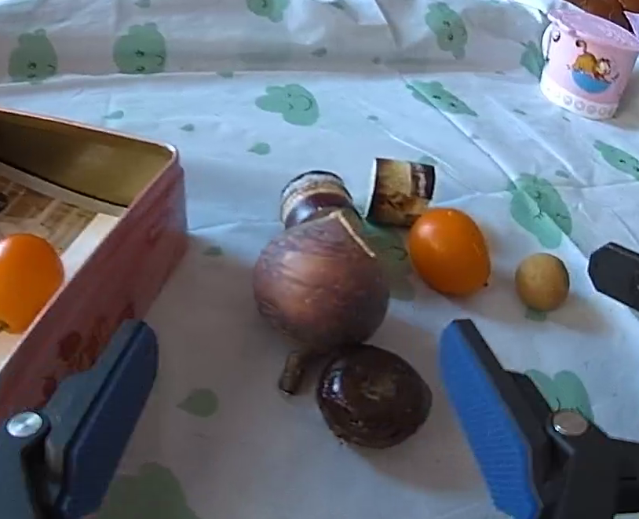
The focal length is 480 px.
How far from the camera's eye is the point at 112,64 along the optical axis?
0.332m

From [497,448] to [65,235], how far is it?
0.202 m

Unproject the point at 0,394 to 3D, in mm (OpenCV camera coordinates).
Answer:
(-82, 38, 102)

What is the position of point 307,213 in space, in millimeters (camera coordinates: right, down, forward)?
(-5, -19, 200)

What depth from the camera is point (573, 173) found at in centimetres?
30.8

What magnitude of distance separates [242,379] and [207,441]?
0.092ft

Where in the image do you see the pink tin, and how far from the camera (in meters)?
[154,207], 0.171 meters

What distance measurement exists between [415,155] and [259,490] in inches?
8.55

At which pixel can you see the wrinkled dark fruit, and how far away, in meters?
(373,396), 0.145 meters

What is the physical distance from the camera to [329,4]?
0.383 metres

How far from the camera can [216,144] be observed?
278mm

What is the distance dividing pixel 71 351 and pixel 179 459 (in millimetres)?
49

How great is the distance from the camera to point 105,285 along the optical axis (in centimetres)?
14.8

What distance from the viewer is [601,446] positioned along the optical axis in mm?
69

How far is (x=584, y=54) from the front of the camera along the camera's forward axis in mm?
359

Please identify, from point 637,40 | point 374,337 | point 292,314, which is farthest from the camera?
point 637,40

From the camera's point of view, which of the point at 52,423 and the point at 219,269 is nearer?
the point at 52,423

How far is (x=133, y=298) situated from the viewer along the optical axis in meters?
0.169

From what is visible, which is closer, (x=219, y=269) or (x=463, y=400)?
(x=463, y=400)
